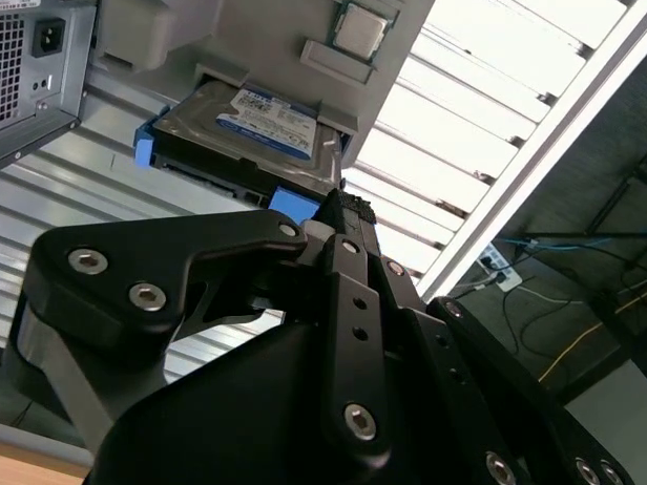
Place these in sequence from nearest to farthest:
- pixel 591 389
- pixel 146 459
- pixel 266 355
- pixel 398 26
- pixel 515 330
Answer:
pixel 146 459
pixel 266 355
pixel 398 26
pixel 515 330
pixel 591 389

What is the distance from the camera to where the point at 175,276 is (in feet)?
0.26

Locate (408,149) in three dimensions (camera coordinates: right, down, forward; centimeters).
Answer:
(7.4, -8.2, 36.6)

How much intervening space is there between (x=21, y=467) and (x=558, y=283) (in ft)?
6.36

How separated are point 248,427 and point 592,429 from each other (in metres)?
2.01

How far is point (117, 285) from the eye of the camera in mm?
71

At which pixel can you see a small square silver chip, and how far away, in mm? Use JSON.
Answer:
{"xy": [359, 29], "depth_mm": 300}

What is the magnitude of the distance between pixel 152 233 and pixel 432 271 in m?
0.38

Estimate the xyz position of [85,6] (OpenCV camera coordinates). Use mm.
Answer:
(-172, -171, 295)

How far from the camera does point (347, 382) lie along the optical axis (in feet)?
0.23

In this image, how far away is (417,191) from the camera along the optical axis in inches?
15.31

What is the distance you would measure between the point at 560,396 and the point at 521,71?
5.947 ft

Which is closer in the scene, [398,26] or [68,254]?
[68,254]

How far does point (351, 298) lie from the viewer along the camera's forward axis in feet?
0.31

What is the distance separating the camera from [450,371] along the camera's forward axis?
0.08m

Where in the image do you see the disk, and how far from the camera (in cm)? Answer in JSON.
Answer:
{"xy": [264, 121], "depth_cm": 26.6}

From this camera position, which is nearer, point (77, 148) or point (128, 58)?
point (128, 58)

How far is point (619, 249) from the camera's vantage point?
1326 millimetres

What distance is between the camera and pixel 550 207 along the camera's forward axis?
1290mm
